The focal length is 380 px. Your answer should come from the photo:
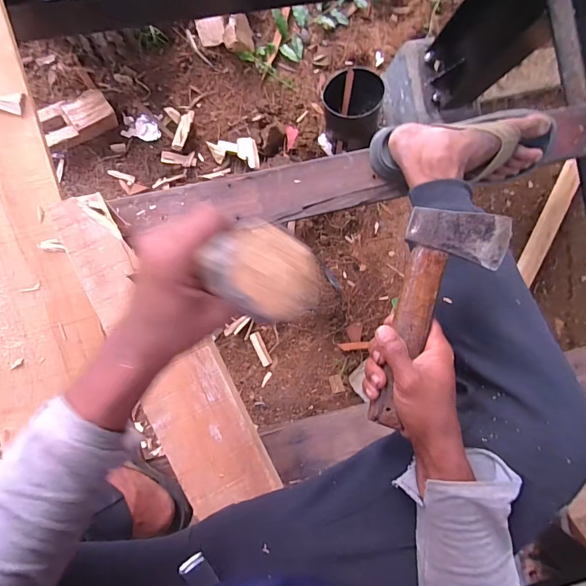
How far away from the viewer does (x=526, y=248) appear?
1.535m

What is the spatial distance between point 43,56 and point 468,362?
1.667 meters

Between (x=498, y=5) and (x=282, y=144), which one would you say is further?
(x=282, y=144)

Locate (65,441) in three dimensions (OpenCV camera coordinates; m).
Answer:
(-0.158, 0.103, 0.265)

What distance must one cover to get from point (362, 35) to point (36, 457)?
1744 millimetres

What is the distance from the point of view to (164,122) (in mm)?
1431

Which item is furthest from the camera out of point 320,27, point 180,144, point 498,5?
point 320,27

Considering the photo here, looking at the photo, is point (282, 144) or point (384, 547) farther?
point (282, 144)

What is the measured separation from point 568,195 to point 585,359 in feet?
3.490

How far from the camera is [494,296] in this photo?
46.5 centimetres

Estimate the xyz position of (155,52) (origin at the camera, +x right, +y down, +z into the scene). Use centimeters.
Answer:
(-50.9, -89.0, 141.2)

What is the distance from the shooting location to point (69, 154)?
4.593 feet

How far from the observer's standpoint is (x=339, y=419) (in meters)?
0.653

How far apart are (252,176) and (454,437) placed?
47.7 centimetres

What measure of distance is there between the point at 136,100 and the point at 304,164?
1114mm

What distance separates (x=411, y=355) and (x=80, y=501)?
308mm

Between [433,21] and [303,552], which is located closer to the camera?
[303,552]

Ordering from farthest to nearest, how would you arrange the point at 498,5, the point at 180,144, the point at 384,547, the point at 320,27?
the point at 320,27 > the point at 180,144 > the point at 498,5 > the point at 384,547

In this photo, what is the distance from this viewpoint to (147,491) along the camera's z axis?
0.544 metres

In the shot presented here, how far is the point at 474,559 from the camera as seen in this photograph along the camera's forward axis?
0.352m

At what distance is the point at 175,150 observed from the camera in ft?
4.580

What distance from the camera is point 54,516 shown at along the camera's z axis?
10.25 inches

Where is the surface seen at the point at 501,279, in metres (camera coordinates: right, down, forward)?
(0.258, -0.017, 0.472)
